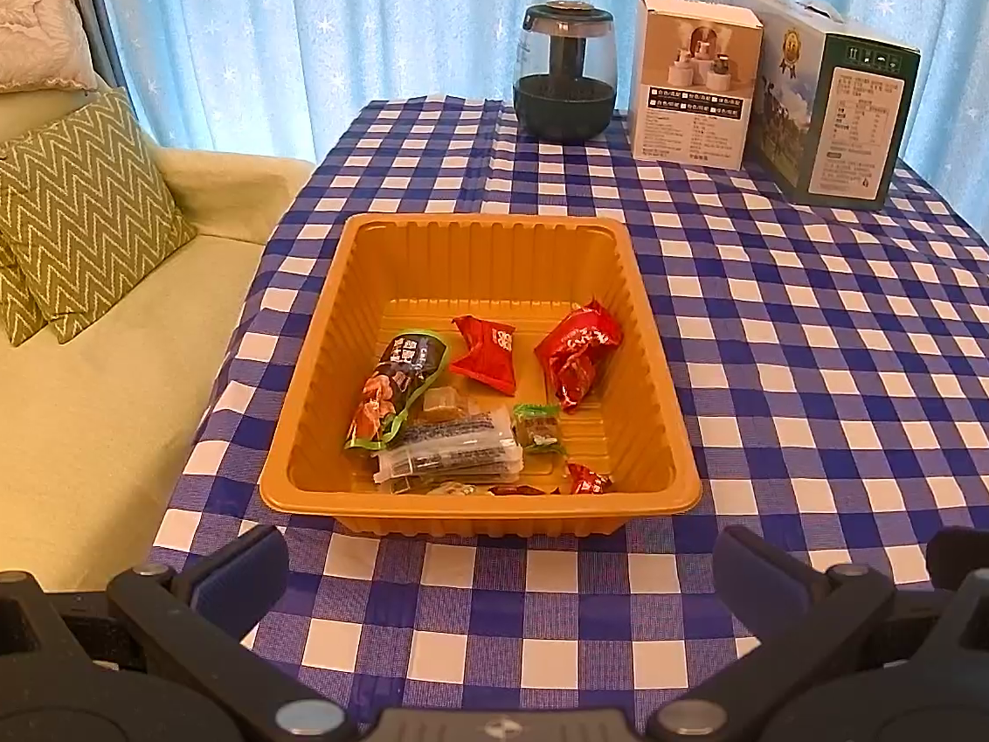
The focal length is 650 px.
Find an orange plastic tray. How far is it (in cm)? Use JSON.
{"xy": [485, 239], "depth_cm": 50.1}
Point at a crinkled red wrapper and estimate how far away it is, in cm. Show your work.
Position in the image: (579, 353)
Endpoints: (547, 385), (614, 318)
Apparent span = sqrt((614 - 547)**2 + (385 - 318)**2) = 95 px
Physical span ~ 6.5 cm
Depth = focal length * physical span / apparent span = 650 * 6.5 / 95 = 44.5 cm
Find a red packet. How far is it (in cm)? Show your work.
Position in the image: (485, 353)
Endpoints: (482, 384), (486, 320)
Apparent span = sqrt((486 - 482)**2 + (384 - 320)**2) = 64 px
Physical span ~ 4.5 cm
Depth = focal length * physical span / apparent span = 650 * 4.5 / 64 = 45.7 cm
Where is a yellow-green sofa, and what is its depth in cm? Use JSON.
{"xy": [39, 379], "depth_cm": 92.8}
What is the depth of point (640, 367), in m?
0.388
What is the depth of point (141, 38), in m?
1.154
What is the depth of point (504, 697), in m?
0.296
